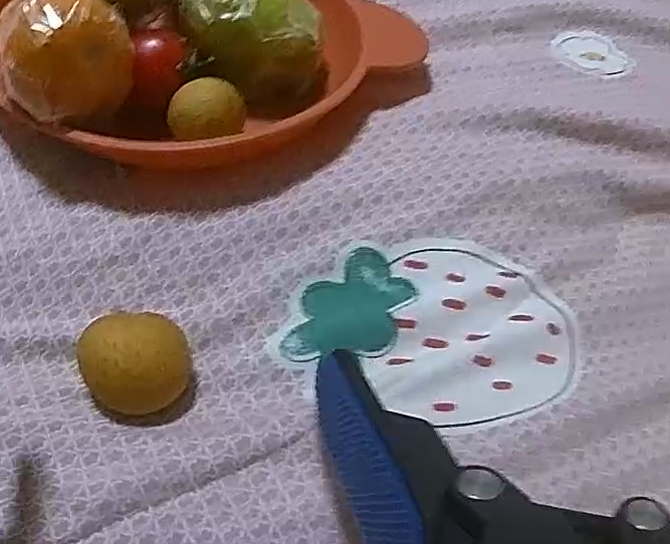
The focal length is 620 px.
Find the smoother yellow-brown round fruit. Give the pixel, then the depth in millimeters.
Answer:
(134, 361), 133 millimeters

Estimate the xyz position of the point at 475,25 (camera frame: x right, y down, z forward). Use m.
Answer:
(0.060, -0.094, 0.228)

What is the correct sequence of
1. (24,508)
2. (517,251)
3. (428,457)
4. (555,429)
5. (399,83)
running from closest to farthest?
(428,457)
(24,508)
(555,429)
(517,251)
(399,83)

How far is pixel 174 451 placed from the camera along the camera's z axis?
133mm

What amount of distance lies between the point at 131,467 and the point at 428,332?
78 mm

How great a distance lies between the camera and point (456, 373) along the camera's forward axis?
15.0cm

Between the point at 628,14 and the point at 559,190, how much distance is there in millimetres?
115

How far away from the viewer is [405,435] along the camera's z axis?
100 millimetres

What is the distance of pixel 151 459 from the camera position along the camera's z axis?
131mm

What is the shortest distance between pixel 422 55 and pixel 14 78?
0.130 metres

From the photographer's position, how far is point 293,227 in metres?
0.168

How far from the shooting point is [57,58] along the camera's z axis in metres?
0.145

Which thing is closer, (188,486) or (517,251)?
(188,486)

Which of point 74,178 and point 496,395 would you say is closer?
point 496,395

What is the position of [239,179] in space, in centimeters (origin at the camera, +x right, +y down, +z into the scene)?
(-2.7, -2.7, 17.4)

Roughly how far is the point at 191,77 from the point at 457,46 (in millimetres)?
102

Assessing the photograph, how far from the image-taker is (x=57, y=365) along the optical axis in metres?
0.143

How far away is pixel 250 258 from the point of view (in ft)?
0.535
